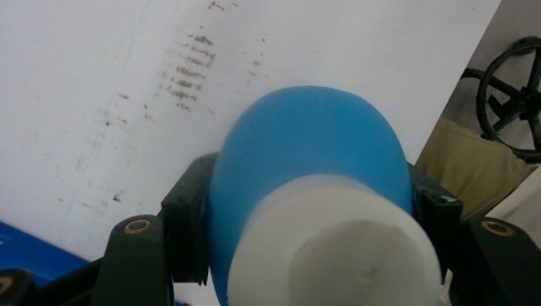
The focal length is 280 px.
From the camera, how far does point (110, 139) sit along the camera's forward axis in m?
0.274

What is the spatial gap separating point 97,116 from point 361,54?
0.867 feet

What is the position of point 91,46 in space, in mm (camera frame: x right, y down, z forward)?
(-173, -103, 264)

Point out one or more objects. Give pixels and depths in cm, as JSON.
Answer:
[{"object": "white cap", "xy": [334, 251], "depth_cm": 5.2}]

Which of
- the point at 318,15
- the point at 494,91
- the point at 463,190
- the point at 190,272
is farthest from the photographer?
the point at 494,91

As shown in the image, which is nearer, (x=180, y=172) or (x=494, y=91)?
(x=180, y=172)

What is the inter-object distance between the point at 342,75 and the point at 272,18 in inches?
3.38

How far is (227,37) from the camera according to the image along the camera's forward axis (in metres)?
0.263

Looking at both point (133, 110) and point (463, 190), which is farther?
point (463, 190)

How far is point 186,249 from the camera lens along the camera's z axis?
7.5cm

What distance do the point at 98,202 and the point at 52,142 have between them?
75 mm

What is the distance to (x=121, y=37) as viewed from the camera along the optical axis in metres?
0.263

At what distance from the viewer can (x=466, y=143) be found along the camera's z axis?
1.295ft

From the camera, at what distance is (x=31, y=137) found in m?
0.274

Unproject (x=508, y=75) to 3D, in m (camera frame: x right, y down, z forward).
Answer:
(0.737, -0.241, 0.852)

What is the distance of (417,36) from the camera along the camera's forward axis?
0.859ft

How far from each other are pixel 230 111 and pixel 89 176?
0.516 feet

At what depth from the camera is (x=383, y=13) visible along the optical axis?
26.0cm
